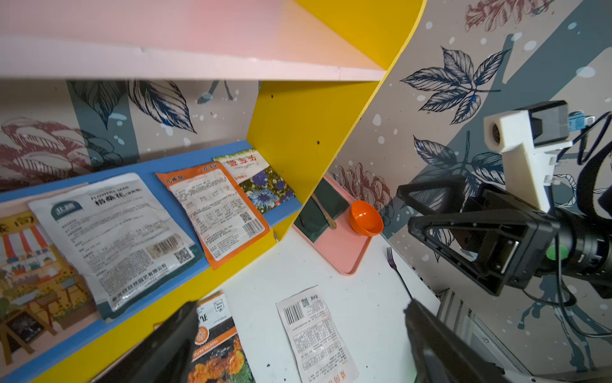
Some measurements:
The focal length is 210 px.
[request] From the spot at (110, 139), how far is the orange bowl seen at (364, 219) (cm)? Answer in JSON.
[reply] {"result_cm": 66.7}
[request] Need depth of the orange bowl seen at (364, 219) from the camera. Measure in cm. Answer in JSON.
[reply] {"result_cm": 66.8}
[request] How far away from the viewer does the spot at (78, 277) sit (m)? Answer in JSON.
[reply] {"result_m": 0.229}
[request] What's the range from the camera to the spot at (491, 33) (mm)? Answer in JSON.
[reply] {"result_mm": 477}
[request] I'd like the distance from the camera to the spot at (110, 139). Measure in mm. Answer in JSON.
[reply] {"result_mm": 465}
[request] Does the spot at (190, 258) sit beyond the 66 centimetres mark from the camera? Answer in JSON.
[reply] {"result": false}
